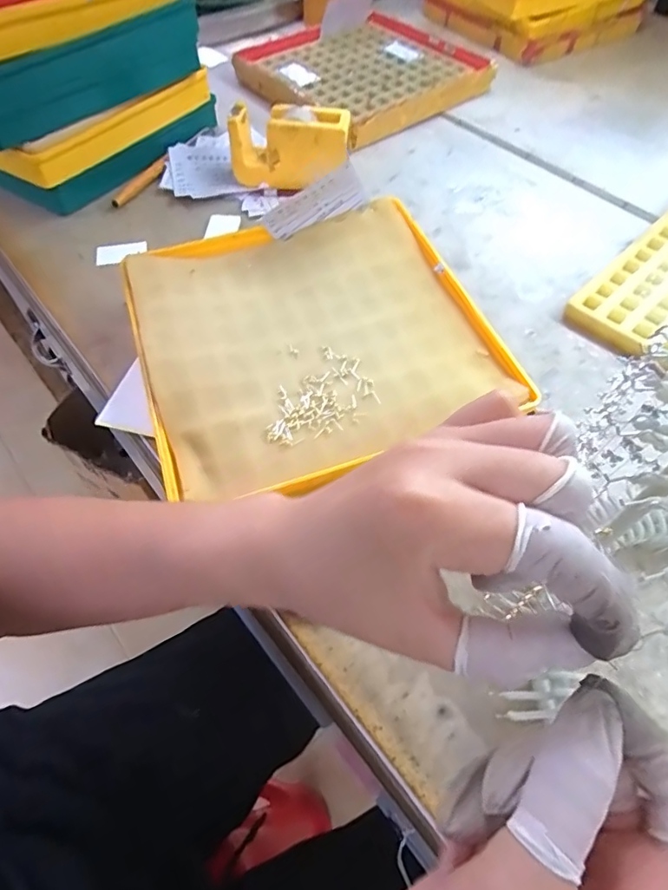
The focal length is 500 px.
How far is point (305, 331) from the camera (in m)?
0.413
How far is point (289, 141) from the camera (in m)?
0.553
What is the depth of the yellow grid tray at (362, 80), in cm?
75.9
